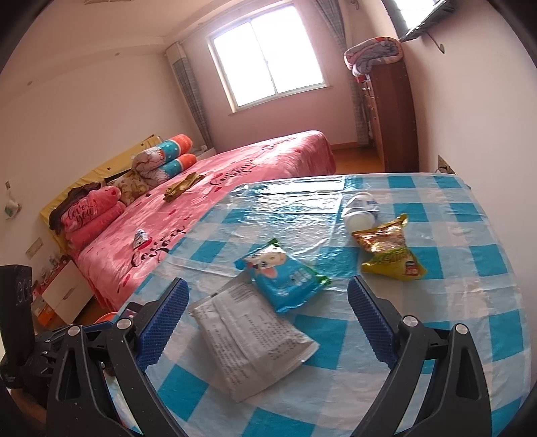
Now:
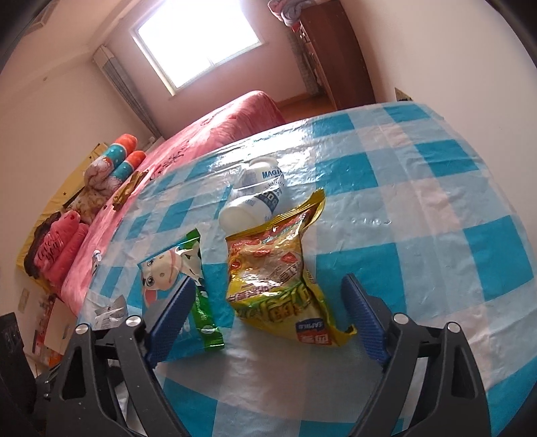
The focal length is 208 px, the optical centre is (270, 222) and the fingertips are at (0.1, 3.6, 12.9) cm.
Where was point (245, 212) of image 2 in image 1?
[365, 218]
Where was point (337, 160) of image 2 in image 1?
[406, 204]
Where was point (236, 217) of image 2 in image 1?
[359, 220]
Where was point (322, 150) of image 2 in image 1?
[396, 196]
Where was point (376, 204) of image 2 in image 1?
[427, 229]
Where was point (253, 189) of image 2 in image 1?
[362, 209]
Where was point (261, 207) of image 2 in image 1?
[372, 218]
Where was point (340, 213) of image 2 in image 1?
[409, 230]
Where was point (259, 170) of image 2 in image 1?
[364, 199]
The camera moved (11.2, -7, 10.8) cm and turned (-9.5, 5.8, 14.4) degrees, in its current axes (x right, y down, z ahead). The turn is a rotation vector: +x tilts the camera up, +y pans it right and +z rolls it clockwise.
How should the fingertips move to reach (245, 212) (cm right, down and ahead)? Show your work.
In image 1: (365, 218)
Lens distortion: too large to triangulate
Depth ≈ 16.1 cm
Right of the camera = (x − centre x) × depth / focal length = (245 − 270) × 16.1 / 208 = -1.9 cm
Down from the camera = (y − centre y) × depth / focal length = (212 − 222) × 16.1 / 208 = -0.8 cm
Offset = (right, down, depth) − fingertips = (-1.9, -0.8, 16.1) − (0.1, 3.6, 12.9) = (-2.0, -4.4, 3.2) cm
Between the fingers? no
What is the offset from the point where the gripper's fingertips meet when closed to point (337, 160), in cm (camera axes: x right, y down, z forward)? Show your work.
In image 1: (406, 204)
Lens distortion: too large to triangulate
Depth ≈ 19.9 cm
Right of the camera ≈ 6.9 cm
Down from the camera ≈ -6.4 cm
Offset = (right, down, depth) − fingertips = (6.9, -6.4, 19.9) − (0.1, 3.6, 12.9) = (6.8, -10.0, 7.0) cm
Between the fingers? no
